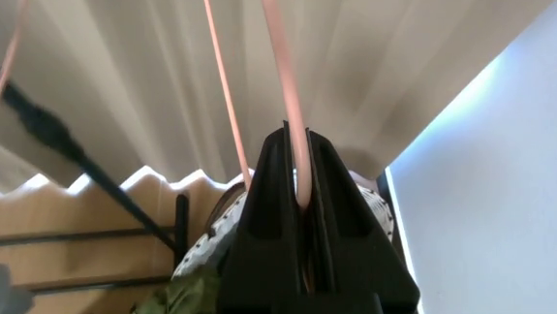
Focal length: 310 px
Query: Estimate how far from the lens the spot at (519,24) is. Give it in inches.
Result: 22.7 inches
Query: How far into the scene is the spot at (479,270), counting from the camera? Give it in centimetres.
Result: 75.5 centimetres
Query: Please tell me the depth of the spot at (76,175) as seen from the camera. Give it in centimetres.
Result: 103.4 centimetres
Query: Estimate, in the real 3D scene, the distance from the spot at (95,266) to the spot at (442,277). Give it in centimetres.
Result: 102.9 centimetres
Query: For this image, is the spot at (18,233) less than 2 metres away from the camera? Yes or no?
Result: Yes
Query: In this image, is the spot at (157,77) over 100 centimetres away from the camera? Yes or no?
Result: No
